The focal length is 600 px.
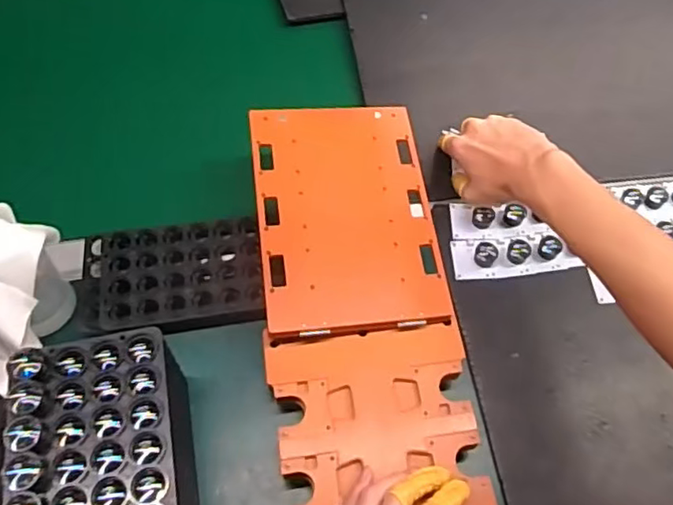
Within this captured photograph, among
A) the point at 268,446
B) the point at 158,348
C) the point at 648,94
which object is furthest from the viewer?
the point at 648,94

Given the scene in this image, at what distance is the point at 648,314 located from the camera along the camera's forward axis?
392 mm

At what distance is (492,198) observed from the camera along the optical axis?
55.4 cm

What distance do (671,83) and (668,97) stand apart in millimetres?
25

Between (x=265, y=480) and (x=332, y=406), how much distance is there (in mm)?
79

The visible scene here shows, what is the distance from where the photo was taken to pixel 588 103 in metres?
0.706

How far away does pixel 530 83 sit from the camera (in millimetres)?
726

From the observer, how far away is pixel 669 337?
375 millimetres

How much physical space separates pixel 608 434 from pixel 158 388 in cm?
37.6

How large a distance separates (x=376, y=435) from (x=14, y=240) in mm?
313

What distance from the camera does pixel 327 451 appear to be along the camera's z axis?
0.473 metres

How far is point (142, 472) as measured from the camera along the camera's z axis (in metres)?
0.393

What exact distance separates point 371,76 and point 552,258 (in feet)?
1.009

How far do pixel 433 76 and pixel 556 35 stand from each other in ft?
0.599

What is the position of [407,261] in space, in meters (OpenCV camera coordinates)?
(0.065, 0.008, 0.537)

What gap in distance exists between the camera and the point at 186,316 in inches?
21.40

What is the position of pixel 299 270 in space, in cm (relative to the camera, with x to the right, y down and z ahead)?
(-3.0, 1.6, 52.1)

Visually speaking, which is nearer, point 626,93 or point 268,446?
point 268,446

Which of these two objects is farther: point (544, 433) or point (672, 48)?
point (672, 48)

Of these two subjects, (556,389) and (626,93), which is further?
(626,93)

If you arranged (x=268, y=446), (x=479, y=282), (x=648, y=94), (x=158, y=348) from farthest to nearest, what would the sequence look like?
(x=648, y=94) → (x=479, y=282) → (x=268, y=446) → (x=158, y=348)

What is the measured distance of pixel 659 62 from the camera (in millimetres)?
732

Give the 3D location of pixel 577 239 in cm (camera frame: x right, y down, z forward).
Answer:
(18.7, -1.0, 45.1)
